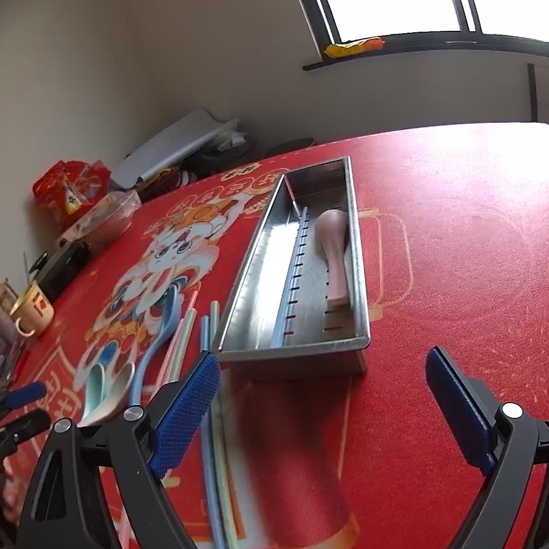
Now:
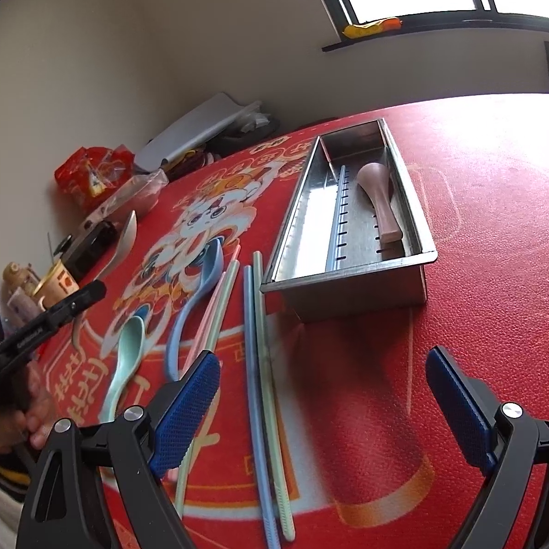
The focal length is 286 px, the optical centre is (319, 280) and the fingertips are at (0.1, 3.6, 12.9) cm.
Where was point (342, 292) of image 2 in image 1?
[285, 366]
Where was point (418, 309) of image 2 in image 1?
[358, 379]
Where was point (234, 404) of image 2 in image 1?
[191, 451]
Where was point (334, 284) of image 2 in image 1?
[277, 360]
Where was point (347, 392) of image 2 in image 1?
[287, 453]
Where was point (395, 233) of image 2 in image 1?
[341, 298]
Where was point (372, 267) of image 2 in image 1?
[311, 349]
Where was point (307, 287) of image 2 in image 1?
[252, 361]
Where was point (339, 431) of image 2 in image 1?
[279, 486]
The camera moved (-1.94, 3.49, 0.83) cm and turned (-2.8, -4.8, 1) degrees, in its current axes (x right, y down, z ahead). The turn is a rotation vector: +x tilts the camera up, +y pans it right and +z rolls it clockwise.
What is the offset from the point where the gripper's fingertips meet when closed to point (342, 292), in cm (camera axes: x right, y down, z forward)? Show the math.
Same point in image 1: (285, 366)
Lens distortion: small
Without the rotation = (285, 366) rotated by (2.8, 4.8, -1) degrees = (311, 351)
Parallax in y = 351 - 292 = 59 px
Pixels from centre = 351 - 280 = 71 px
Depth = (focal length * move down - pixels from centre * move ahead) / parallax = (286 * 3.49 - 71 * 0.83) / 59 = (998.14 - 58.93) / 59 = 939.21 / 59 = 15.9 cm
Right of the camera = (x - centre x) * depth / focal length = (342 - 319) * 15.9 / 286 = 1.3 cm
Down from the camera = (y - centre y) * depth / focal length = (292 - 280) * 15.9 / 286 = 0.7 cm
Offset = (right, down, depth) - fingertips = (1.3, 0.7, 15.9) - (0.1, 3.6, 12.9) = (1.2, -2.9, 3.0) cm
If I closed now, would that point be between the fingertips? no
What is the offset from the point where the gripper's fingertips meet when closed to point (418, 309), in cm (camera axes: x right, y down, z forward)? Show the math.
Same point in image 1: (358, 379)
Lens distortion: small
Without the rotation = (358, 379) rotated by (2.8, 4.8, -1) degrees = (384, 364)
Parallax in y = 364 - 309 = 55 px
Pixels from centre = 364 - 280 = 84 px
Depth = (focal length * move down - pixels from centre * move ahead) / parallax = (286 * 3.49 - 84 * 0.83) / 55 = (998.14 - 69.72) / 55 = 928.42 / 55 = 16.9 cm
Right of the camera ≈ 6.2 cm
Down from the camera ≈ 1.8 cm
Offset = (right, down, depth) - fingertips = (6.2, 1.8, 16.9) - (0.1, 3.6, 12.9) = (6.1, -1.8, 4.0) cm
If I closed now, would that point be between the fingertips? no
